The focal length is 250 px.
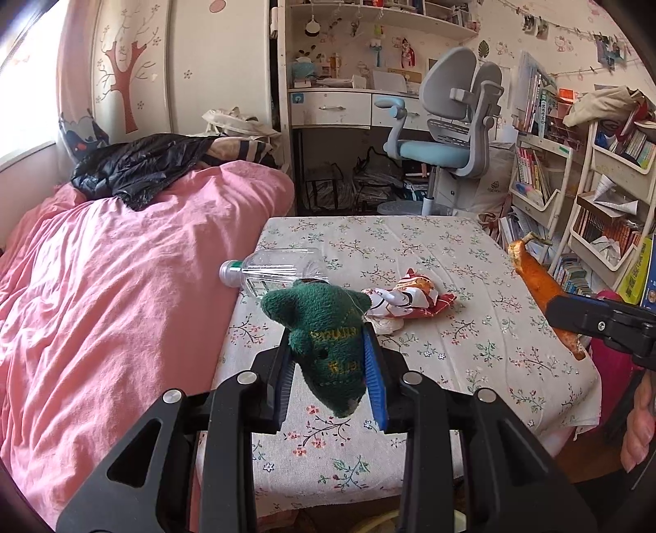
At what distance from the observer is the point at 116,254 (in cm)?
31.2

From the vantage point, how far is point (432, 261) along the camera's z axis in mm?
412

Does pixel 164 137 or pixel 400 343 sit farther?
pixel 164 137

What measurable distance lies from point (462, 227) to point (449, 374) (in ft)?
1.283

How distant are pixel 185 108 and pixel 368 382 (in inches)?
57.58

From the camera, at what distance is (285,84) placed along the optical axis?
0.945 meters

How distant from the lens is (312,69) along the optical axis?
1127 mm

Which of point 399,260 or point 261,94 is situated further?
point 261,94

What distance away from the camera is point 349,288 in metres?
0.358

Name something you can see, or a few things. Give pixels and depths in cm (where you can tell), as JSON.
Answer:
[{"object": "green plush", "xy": [323, 340], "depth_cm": 10.1}, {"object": "clear bottle", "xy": [274, 272]}, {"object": "bed", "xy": [122, 287], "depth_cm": 25.0}, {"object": "table", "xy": [431, 245], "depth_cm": 45.2}]

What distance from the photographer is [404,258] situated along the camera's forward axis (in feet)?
1.380

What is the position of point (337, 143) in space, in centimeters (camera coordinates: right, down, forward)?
(7.4, -86.9, 163.1)

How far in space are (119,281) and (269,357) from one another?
29.8 centimetres

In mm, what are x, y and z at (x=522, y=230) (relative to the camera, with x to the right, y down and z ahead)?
(852, -160, 852)

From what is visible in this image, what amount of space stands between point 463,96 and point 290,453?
96.7 cm

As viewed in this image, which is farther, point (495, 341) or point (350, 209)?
point (350, 209)

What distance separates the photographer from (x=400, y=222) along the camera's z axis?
1.737 ft

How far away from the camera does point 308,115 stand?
110.5 cm
